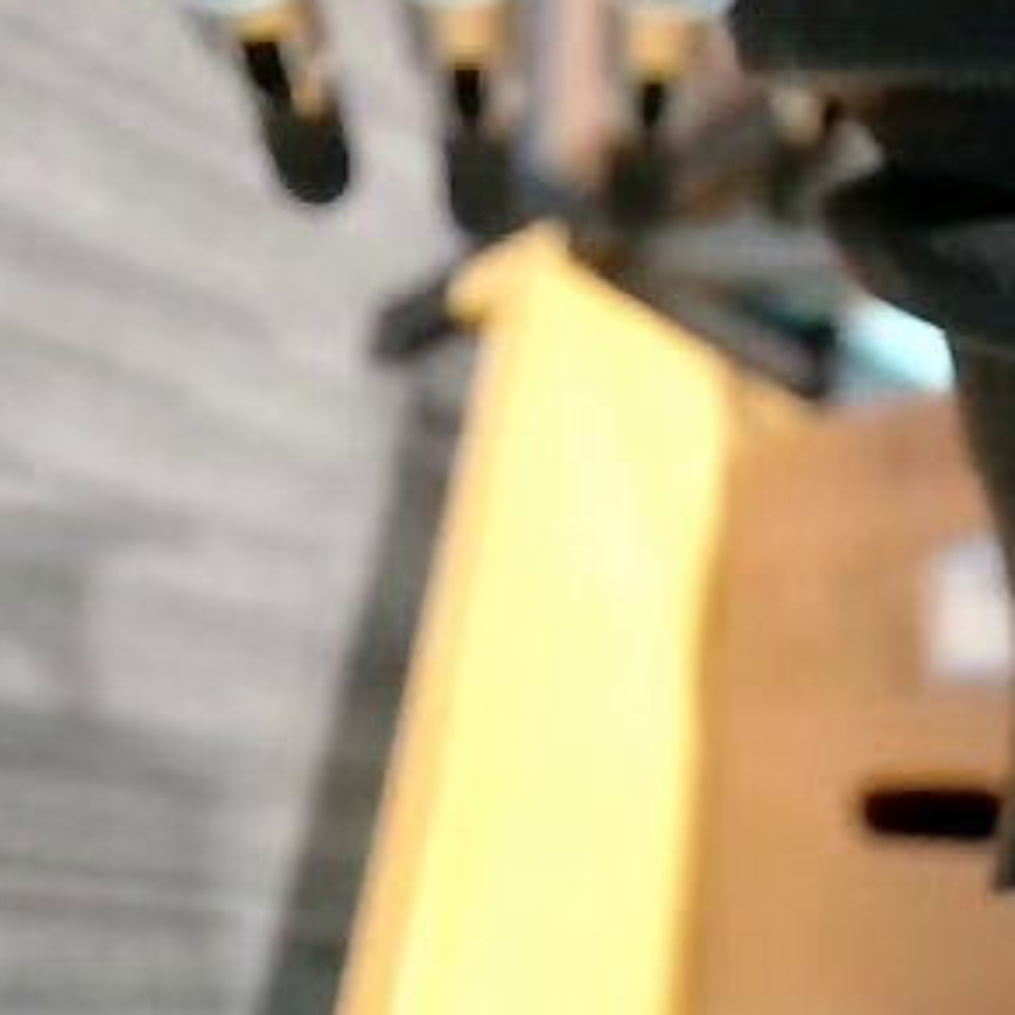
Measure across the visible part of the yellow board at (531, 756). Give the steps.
True size ≈ 15.6 cm
Opposite edges: (401, 734), (697, 785)
Size in pixels = sqrt((697 - 401)^2 + (785 - 734)^2) = 300 px
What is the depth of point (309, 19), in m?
0.14
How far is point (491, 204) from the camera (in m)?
0.17
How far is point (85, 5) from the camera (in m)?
0.63
